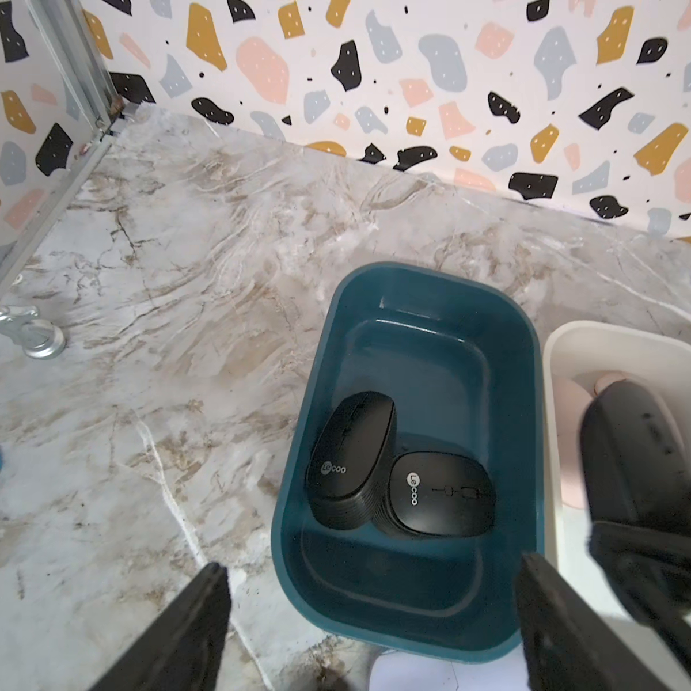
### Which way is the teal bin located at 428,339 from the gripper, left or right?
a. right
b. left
a.

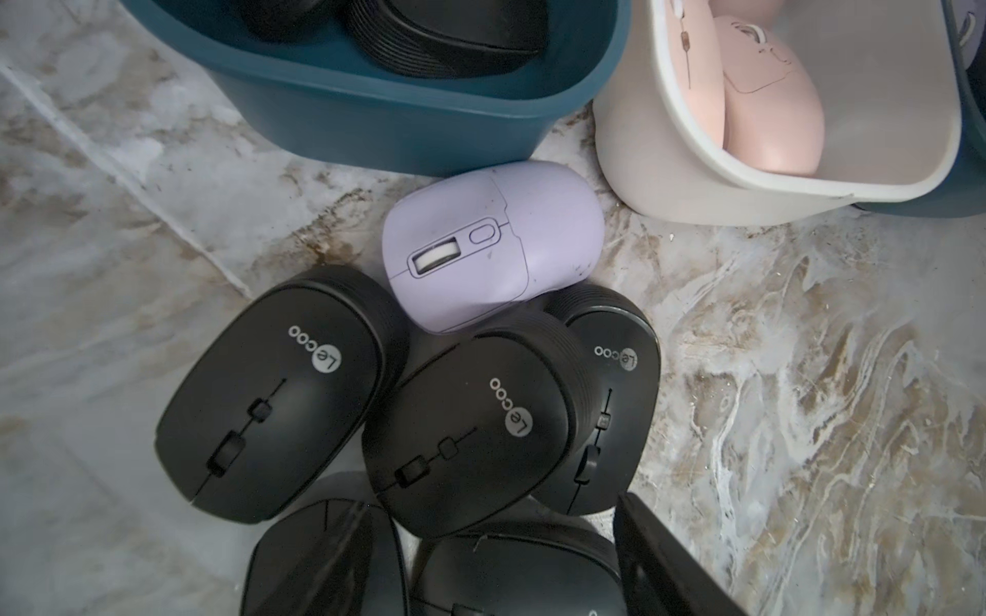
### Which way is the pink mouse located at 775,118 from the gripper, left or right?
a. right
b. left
a.

